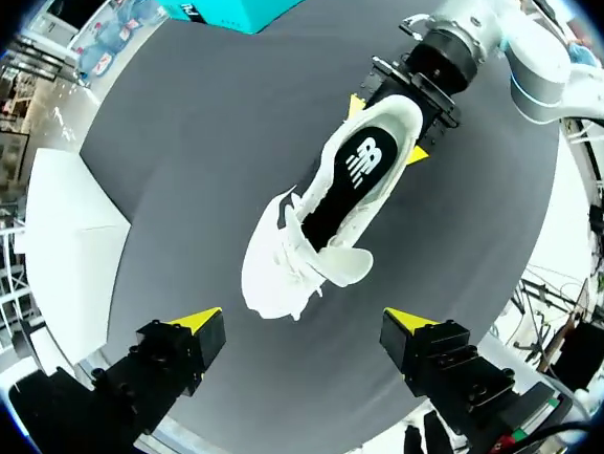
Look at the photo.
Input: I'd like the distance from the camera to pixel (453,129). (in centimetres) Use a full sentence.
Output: The camera is separated from pixel (453,129) by 26 centimetres.
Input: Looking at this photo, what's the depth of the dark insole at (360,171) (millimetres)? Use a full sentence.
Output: The camera is separated from the dark insole at (360,171) by 243 millimetres.
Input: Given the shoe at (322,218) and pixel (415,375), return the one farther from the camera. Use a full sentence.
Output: Between the shoe at (322,218) and pixel (415,375), the greater distance from the camera belongs to the shoe at (322,218).
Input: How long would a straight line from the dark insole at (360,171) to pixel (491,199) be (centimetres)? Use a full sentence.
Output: The real-world distance between the dark insole at (360,171) and pixel (491,199) is approximately 25 centimetres.
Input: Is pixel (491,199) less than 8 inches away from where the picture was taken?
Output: No.
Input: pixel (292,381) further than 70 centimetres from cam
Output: No.
